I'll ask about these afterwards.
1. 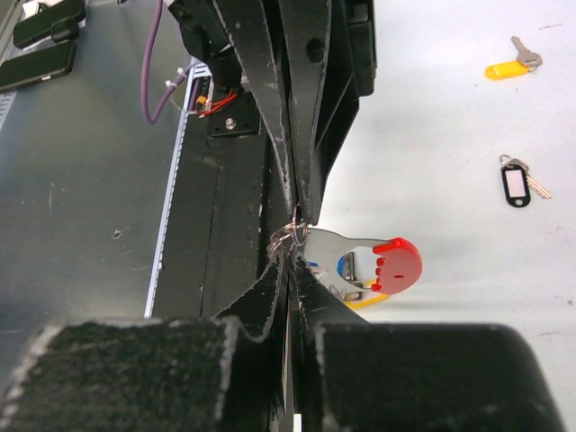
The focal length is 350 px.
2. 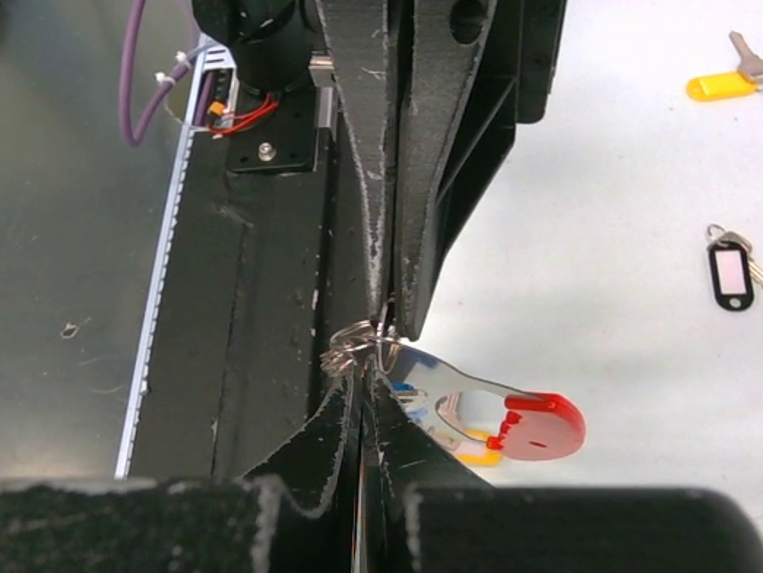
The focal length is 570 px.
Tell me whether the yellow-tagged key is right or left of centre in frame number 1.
Right

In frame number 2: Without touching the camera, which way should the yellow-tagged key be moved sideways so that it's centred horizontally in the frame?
Left

